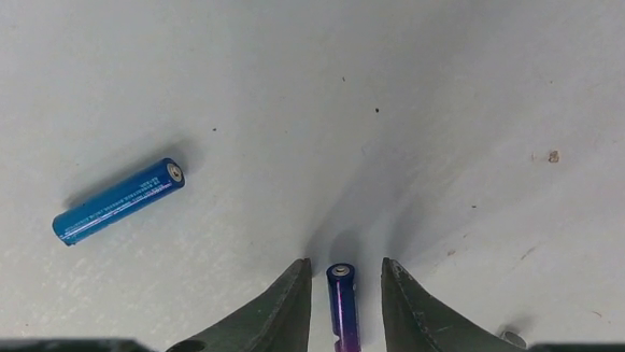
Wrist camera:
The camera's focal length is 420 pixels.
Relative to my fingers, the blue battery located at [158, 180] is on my left.
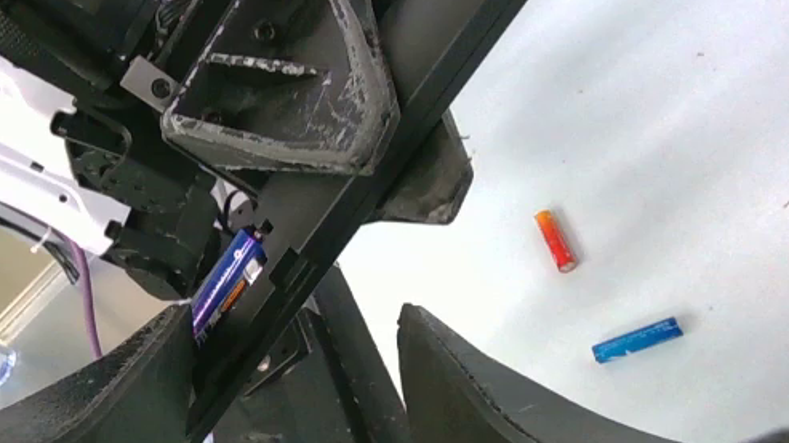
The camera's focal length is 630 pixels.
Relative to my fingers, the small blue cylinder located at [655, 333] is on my right.
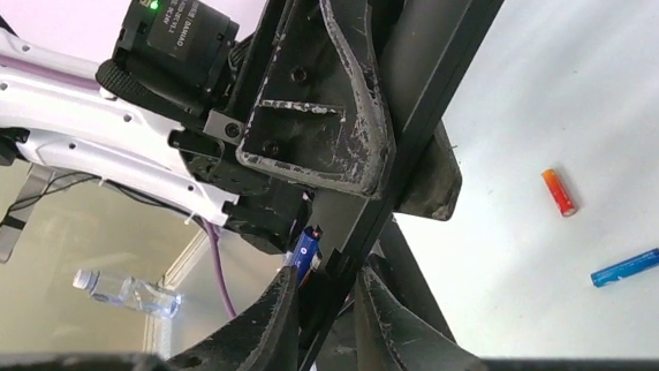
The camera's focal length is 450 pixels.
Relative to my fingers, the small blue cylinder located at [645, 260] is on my right.
